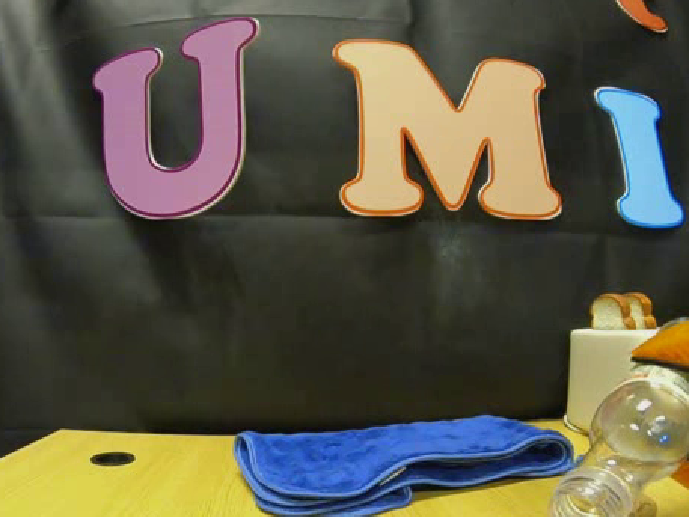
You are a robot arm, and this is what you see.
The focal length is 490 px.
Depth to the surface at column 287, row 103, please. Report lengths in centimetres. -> 67.9 cm
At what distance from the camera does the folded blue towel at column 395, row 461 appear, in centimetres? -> 39.5 cm
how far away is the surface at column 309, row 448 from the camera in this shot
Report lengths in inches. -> 19.0 in
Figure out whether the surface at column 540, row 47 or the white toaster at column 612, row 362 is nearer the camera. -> the white toaster at column 612, row 362
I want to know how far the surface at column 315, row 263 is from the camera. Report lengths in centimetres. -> 66.2 cm
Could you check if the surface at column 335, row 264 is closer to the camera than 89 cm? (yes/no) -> yes
